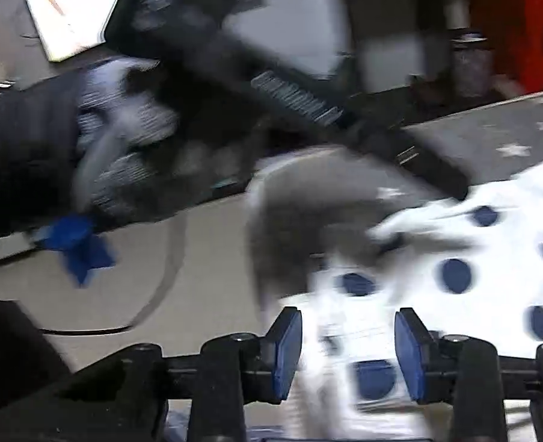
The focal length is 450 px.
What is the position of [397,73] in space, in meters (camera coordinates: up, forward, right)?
(0.691, 1.946, 0.574)

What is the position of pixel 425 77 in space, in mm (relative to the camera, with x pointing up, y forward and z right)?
(676, 1932, 707)

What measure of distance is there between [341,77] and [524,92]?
881 millimetres

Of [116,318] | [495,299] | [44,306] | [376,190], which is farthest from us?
[44,306]

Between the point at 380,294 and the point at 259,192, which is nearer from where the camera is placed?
the point at 380,294

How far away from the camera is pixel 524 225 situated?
0.23 m

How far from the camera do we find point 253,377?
0.09 m

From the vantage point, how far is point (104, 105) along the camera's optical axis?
23.9cm

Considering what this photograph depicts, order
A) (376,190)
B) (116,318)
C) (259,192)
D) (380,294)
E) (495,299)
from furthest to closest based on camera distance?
1. (116,318)
2. (259,192)
3. (376,190)
4. (380,294)
5. (495,299)

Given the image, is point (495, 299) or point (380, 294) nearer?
point (495, 299)

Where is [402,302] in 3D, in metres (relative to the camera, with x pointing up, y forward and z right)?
(-0.042, 0.218, 0.066)

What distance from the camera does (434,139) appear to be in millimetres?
408

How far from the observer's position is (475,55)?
1642mm

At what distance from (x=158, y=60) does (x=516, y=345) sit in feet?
0.71

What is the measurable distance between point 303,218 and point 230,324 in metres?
0.93

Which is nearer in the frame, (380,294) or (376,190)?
(380,294)

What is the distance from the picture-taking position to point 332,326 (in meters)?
0.22

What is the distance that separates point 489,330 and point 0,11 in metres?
2.38

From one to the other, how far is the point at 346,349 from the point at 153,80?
0.17m

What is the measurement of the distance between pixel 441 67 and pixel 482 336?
1838 millimetres

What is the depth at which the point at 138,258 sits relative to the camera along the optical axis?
1.62m

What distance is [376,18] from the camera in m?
1.78

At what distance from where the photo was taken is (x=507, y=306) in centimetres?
19.4
